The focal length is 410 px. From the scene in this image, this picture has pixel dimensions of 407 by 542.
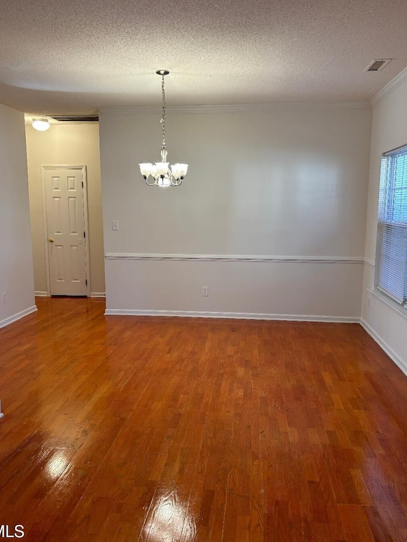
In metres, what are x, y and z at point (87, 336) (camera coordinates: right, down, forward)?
(-1.35, 0.76, 4.74)

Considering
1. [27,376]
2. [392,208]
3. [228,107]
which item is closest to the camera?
[27,376]

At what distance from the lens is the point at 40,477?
2268mm

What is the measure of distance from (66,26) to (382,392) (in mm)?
3556

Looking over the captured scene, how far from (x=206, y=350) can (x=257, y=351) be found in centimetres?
52

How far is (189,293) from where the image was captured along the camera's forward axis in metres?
5.51

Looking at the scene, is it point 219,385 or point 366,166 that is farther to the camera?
point 366,166

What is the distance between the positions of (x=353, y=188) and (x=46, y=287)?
493 centimetres

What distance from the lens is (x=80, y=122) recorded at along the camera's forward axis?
6235 millimetres

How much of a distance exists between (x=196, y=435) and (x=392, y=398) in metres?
1.62

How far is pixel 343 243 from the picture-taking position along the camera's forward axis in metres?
5.17

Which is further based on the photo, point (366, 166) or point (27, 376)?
point (366, 166)

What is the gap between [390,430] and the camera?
277 cm

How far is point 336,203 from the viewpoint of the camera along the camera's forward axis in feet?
16.7

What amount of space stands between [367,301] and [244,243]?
1.65 metres

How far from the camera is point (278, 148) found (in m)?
5.11

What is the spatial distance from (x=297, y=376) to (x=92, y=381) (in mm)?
1782

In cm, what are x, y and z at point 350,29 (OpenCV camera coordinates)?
(99, -162, 275)

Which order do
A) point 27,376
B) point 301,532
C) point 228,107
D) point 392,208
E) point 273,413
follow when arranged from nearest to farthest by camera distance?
point 301,532 → point 273,413 → point 27,376 → point 392,208 → point 228,107

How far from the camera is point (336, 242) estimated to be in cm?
518

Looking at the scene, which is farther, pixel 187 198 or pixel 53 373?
pixel 187 198

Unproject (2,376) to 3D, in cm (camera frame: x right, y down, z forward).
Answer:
(-177, 93, 359)

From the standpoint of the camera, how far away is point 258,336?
4.74m
